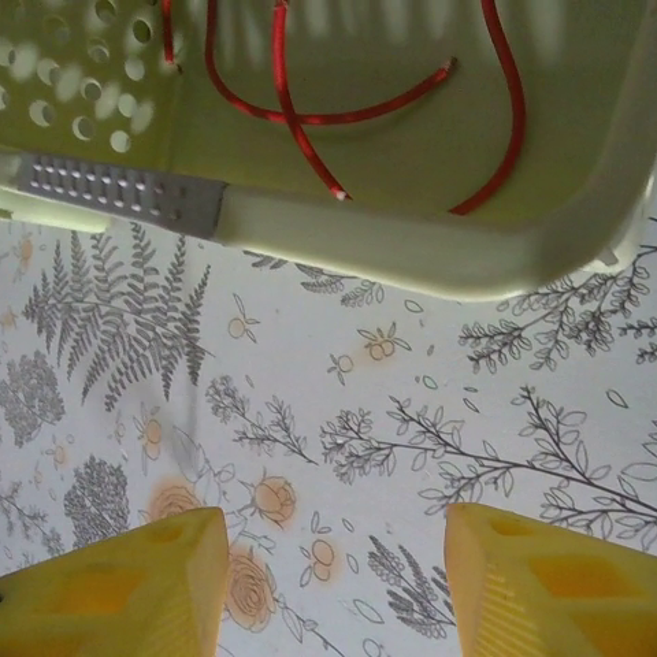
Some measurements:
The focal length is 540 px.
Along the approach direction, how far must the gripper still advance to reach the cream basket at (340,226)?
About 1 cm
